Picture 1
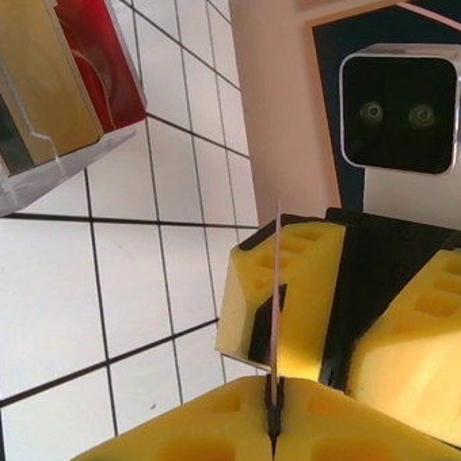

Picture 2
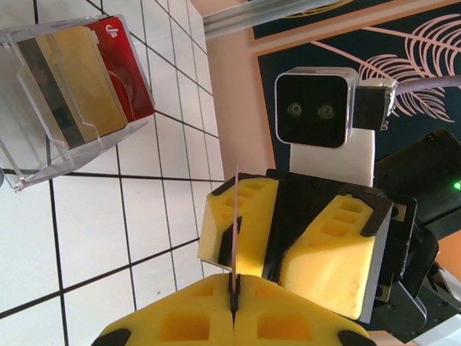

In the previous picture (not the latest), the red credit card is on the left.
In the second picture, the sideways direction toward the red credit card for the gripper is left.
